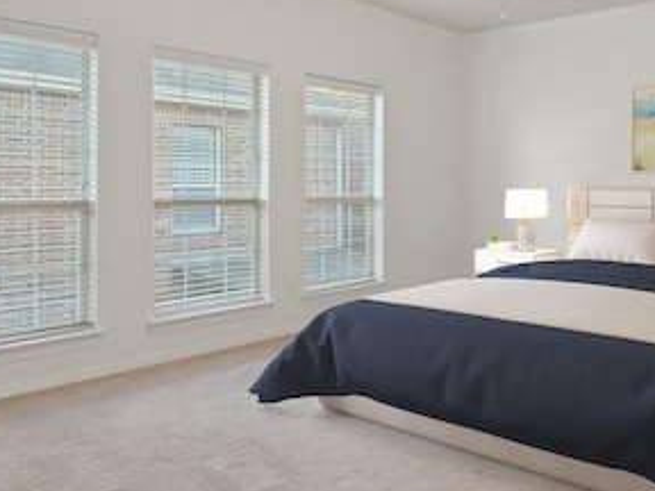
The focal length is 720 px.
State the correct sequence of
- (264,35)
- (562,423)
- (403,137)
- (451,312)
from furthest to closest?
(403,137)
(264,35)
(451,312)
(562,423)

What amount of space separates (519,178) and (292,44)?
2.34 metres

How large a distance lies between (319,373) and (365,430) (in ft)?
1.23

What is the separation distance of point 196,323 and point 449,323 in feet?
7.65

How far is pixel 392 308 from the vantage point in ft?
11.7

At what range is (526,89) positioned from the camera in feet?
20.1

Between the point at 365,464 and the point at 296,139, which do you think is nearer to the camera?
the point at 365,464

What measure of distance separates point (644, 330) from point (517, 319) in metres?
0.57

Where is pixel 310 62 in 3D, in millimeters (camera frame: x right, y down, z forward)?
(-106, -1388, 5486)

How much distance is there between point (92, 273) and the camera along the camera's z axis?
15.3 feet

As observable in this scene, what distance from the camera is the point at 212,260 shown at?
17.0 feet

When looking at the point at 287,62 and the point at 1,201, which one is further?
the point at 287,62

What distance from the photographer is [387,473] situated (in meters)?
2.97

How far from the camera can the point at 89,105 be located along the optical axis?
457cm

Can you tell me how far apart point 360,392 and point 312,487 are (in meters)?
0.64

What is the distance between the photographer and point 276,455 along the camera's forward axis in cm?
326

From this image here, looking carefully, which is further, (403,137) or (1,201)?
(403,137)

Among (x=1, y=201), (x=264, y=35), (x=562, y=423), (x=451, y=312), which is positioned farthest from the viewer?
(x=264, y=35)

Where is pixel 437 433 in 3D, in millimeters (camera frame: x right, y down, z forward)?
(502, 830, 3206)

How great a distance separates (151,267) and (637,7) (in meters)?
4.08

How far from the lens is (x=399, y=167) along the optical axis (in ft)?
20.4

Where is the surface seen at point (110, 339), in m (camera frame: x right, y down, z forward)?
(-1.24, 0.55, 4.72)

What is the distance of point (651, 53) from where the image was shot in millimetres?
5211
